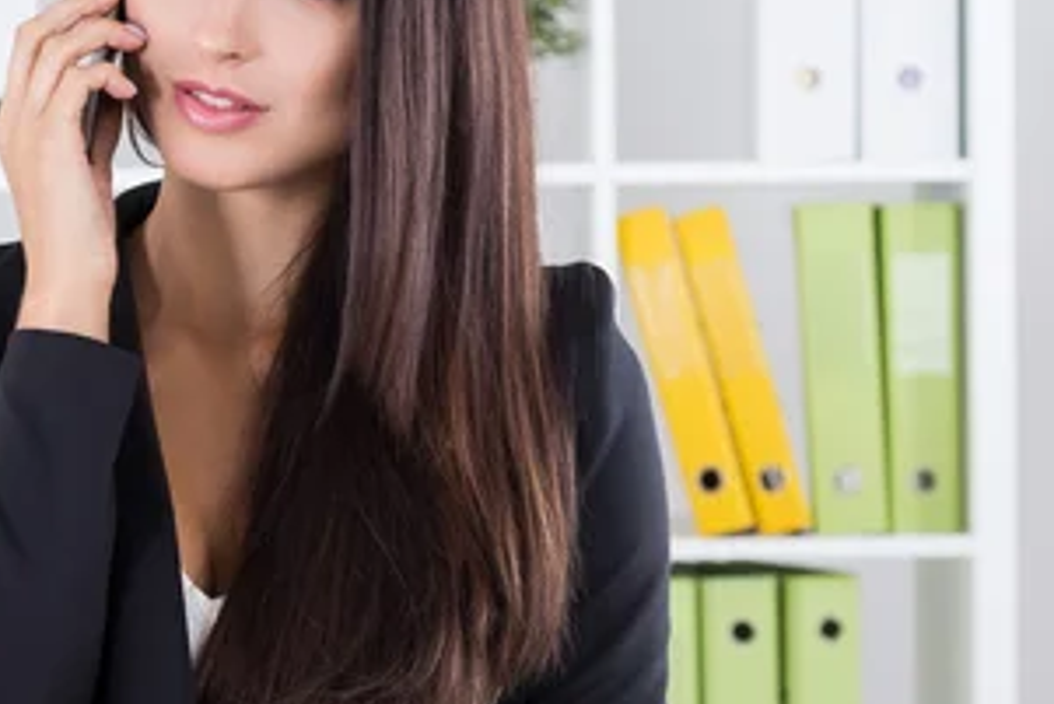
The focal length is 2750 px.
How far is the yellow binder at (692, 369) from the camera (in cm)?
308.0
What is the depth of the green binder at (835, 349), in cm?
310.9
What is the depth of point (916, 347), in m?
3.12
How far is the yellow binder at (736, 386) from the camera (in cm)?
309.0
